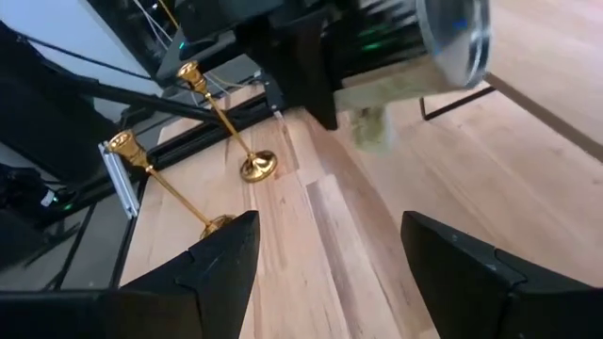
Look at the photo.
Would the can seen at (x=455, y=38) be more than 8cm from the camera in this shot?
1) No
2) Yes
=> 2
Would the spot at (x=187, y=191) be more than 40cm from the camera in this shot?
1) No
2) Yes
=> 2
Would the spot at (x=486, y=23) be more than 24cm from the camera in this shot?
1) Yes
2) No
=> 2
